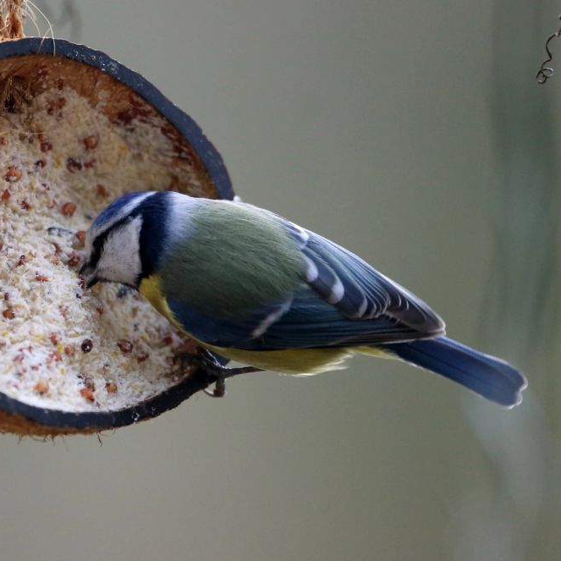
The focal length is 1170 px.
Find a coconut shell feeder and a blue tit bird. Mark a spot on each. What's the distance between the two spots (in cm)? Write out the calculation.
Coconut shell feeder: at (14, 237), depth ≈ 32.5 cm
Blue tit bird: at (273, 293), depth ≈ 31.6 cm
Difference in the image plane ≈ 7.3 cm
Depth difference = 32.5 − 31.6 = 0.9 cm
Total distance = √(difference in the image plane² + depth difference²) = √(7.3² + 0.9²) = 7.4 cm
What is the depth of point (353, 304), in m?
0.320
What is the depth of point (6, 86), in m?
0.314
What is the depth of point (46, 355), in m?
0.306
